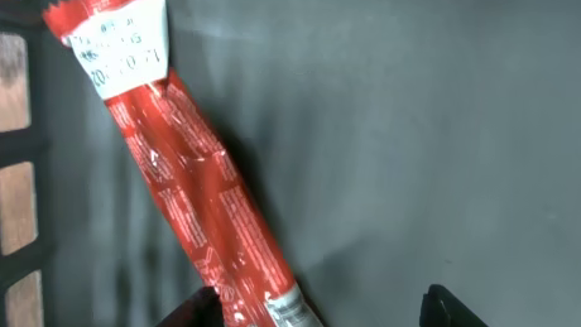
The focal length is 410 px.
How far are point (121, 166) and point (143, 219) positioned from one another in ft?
0.065

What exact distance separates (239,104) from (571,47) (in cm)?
11.7

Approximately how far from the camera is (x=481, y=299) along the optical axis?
6.07 inches

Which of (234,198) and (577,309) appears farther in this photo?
(577,309)

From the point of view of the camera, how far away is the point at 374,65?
0.136 meters

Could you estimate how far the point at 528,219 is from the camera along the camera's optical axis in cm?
14.8

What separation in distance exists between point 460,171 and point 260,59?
80mm

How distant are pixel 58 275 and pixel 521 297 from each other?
171 millimetres

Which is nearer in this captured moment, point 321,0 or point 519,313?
point 321,0

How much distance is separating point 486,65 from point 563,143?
42mm

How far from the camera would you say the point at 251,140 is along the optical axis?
0.465 feet

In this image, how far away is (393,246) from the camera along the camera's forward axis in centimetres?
15.0

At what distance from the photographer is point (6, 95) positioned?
0.408 ft

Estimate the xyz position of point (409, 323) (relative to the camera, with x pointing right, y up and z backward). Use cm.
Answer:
(4.7, -6.3, -15.6)

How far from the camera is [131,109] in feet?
0.412

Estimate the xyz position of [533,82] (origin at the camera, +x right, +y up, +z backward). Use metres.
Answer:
(0.086, 0.029, -0.138)

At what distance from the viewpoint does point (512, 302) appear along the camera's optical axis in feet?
0.507

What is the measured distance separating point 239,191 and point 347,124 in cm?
4.3

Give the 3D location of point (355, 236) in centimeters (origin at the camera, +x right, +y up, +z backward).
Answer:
(2.4, -2.7, -14.9)

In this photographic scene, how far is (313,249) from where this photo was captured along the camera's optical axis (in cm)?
15.0

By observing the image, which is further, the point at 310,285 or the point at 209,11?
the point at 310,285
